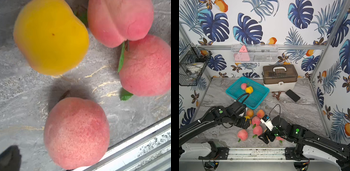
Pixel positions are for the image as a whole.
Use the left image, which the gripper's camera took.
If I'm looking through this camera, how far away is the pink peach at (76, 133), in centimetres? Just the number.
17.4
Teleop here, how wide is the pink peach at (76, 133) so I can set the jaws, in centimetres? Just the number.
7.9
